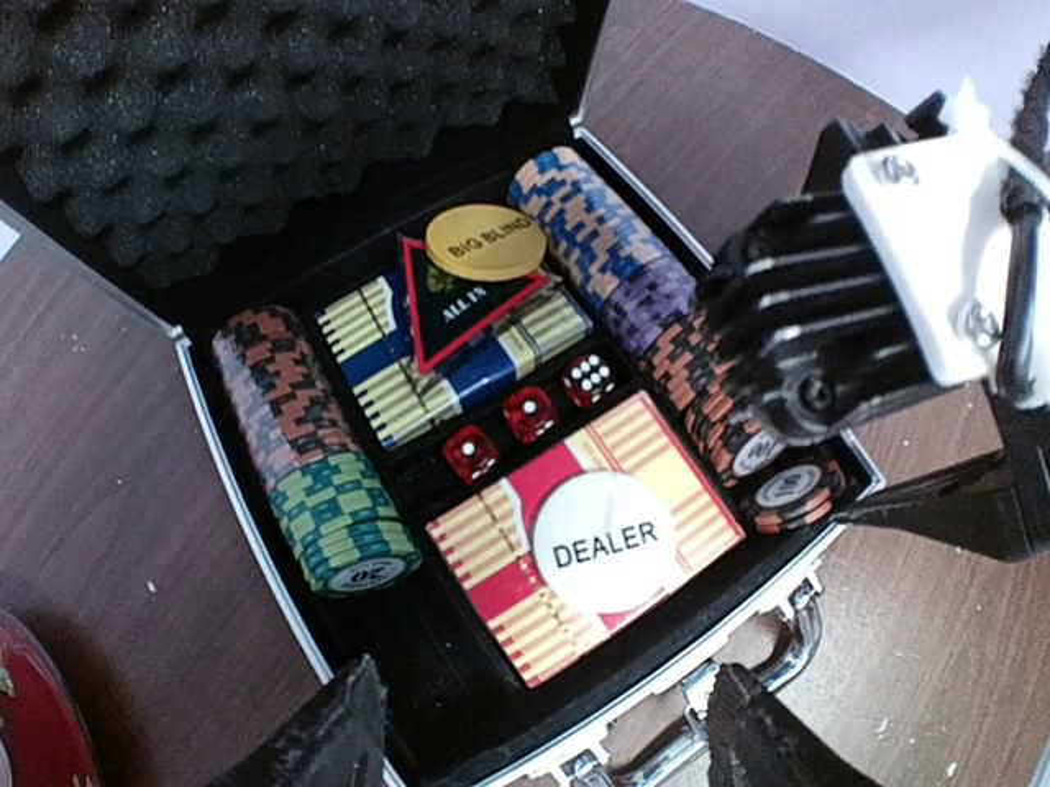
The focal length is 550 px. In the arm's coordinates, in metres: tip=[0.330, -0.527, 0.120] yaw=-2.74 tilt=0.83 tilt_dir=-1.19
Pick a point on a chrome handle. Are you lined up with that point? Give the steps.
Chrome handle: at (799, 615)
Spot straight below the gripper: (539, 669)
Gap right in the picture ≈ 0.092 m
Gap up in the picture ≈ 0.013 m
Picture right, in the arm's axes = (cos(yaw), sin(yaw)) = (cos(-2.74), sin(-2.74)) = (-0.920, -0.391)
Picture up, in the arm's axes = (-sin(yaw), cos(yaw)) = (0.391, -0.920)
Move = gap right × picture right + gap up × picture up = 0.092 × (-0.920, -0.391) + 0.013 × (0.391, -0.920) = (-0.080, -0.048) m
New position = tip + move = (0.330, -0.527) + (-0.080, -0.048) = (0.250, -0.575) m
Distance to move = √((-0.080)² + (-0.048)²) = 0.093 m
Lined up (within 0.02 m)? 0.093 ≥ 0.02, so no
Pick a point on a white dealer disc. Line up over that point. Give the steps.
White dealer disc: at (602, 540)
Spot straight below the gripper: (539, 669)
Gap right in the picture ≈ 0.021 m
Gap up in the picture ≈ 0.042 m
Picture right, in the arm's axes = (cos(yaw), sin(yaw)) = (cos(-2.74), sin(-2.74)) = (-0.920, -0.391)
Picture up, in the arm's axes = (-sin(yaw), cos(yaw)) = (0.391, -0.920)
Move = gap right × picture right + gap up × picture up = 0.021 × (-0.920, -0.391) + 0.042 × (0.391, -0.920) = (-0.003, -0.047) m
New position = tip + move = (0.330, -0.527) + (-0.003, -0.047) = (0.327, -0.574) m
Distance to move = √((-0.003)² + (-0.047)²) = 0.047 m
Lined up to begin with (within 0.02 m)? 0.047 ≥ 0.02, so no
